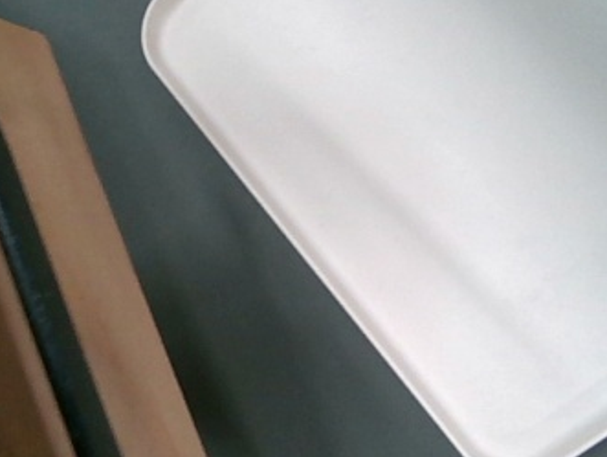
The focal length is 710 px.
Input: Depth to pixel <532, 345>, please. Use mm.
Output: 399 mm
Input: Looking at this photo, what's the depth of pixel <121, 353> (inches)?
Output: 10.5 in
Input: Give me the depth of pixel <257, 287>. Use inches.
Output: 18.0 in
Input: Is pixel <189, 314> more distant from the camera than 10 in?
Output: yes
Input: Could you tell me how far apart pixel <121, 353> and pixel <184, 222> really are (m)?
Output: 0.214 m
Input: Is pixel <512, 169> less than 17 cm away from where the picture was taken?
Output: no
